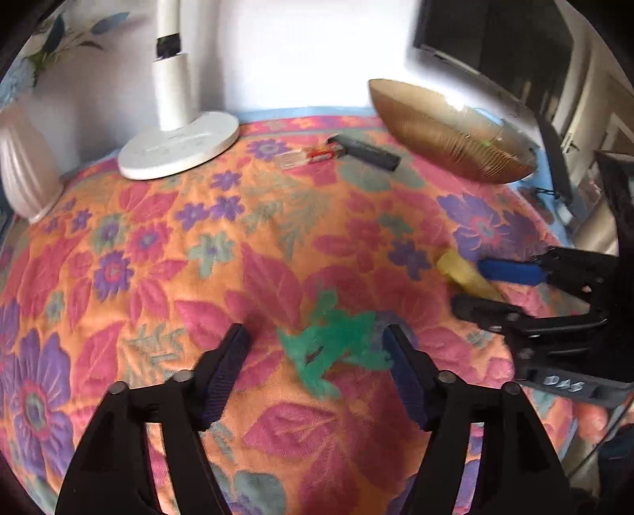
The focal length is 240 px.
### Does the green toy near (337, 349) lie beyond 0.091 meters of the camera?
Yes

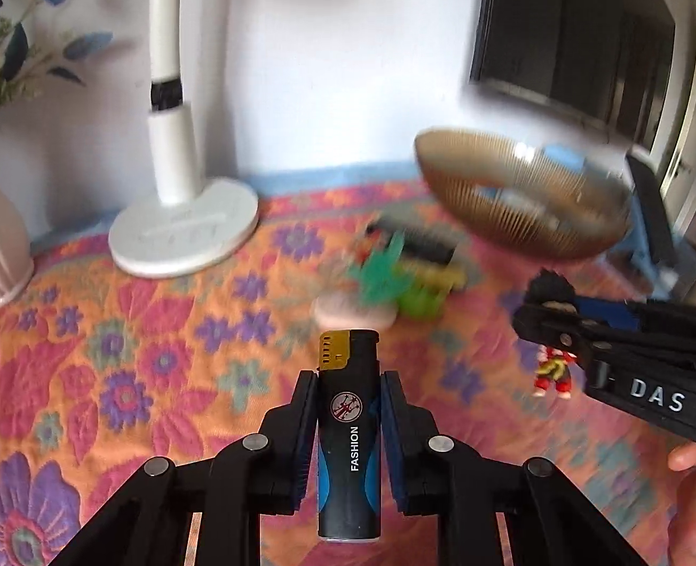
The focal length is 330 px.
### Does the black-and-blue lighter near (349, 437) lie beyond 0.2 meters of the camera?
No

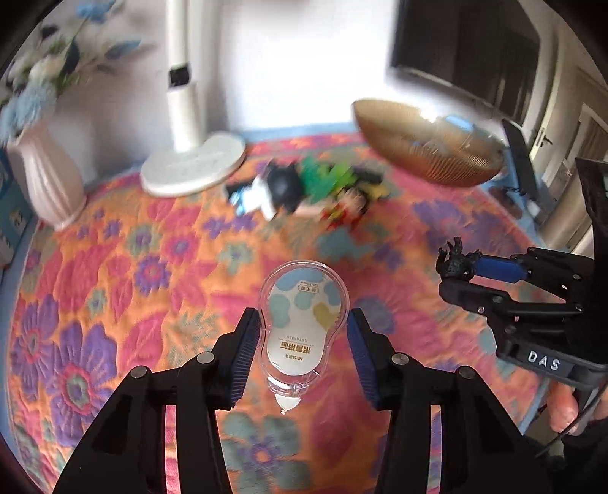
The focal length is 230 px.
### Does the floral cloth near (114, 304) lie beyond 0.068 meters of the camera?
Yes

